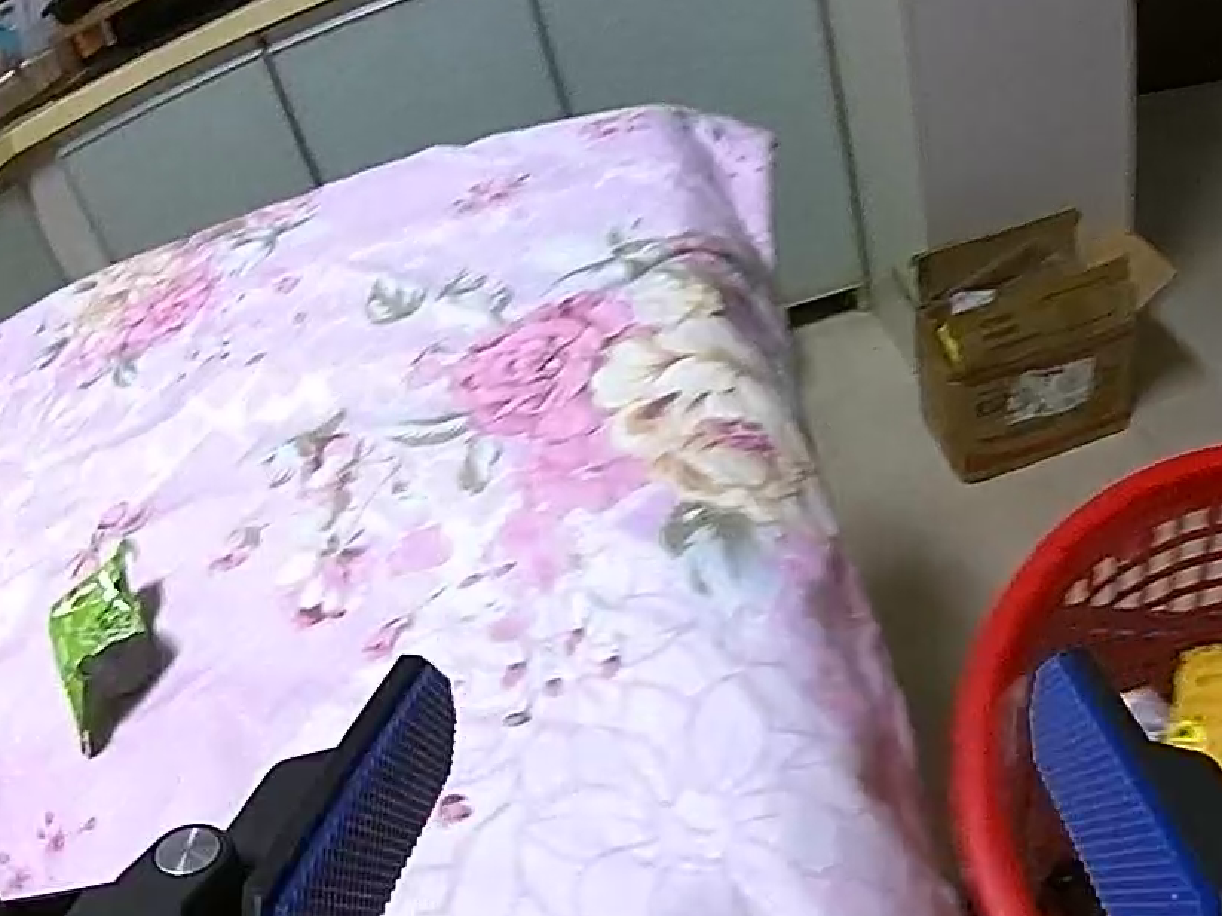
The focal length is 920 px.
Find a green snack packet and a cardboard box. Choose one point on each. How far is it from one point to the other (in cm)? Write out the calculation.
Green snack packet: at (103, 642), depth: about 23.6 cm
Cardboard box: at (1028, 321), depth: about 104.7 cm
Difference across the image: about 58.1 cm
Depth difference = 104.7 - 23.6 = 81.1 cm
Distance = sqrt(difference across the image^2 + depth difference^2) = sqrt(58.1^2 + 81.1^2) = 99.8 cm
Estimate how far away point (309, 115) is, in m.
1.07
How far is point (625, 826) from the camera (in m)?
0.18
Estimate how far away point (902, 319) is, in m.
1.33
